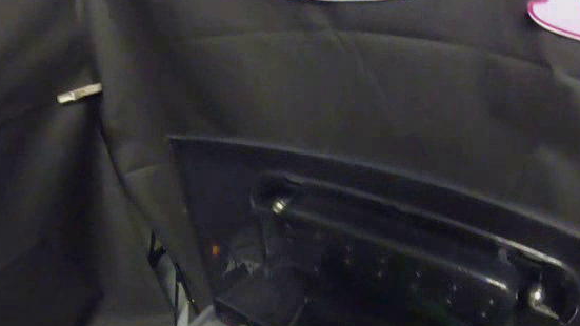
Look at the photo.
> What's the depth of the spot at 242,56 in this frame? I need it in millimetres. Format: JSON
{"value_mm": 599}
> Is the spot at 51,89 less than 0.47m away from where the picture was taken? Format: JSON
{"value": false}
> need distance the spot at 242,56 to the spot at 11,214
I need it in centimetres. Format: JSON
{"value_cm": 68.1}
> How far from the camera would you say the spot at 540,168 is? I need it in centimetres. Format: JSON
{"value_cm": 42.9}
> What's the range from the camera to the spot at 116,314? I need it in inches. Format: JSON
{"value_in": 37.9}
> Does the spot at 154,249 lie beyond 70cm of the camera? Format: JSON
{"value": true}
